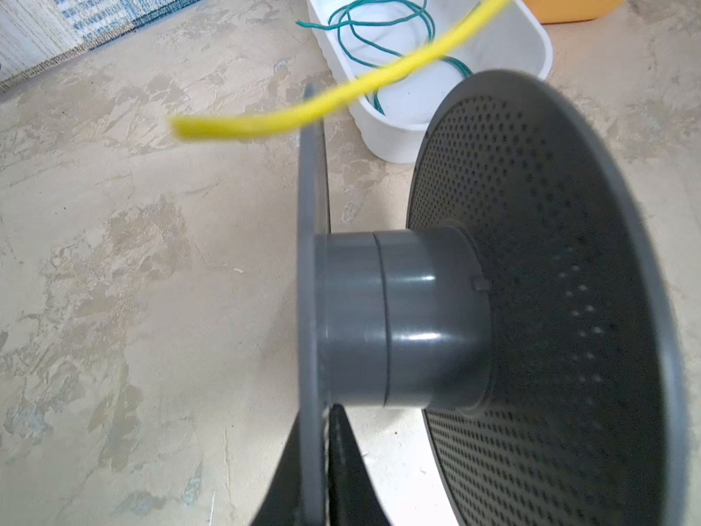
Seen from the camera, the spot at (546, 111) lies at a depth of 8.1 centimetres.
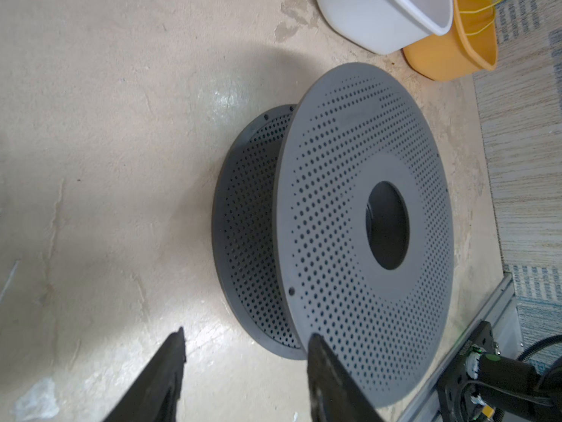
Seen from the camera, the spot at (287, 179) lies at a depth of 12.0 centimetres.
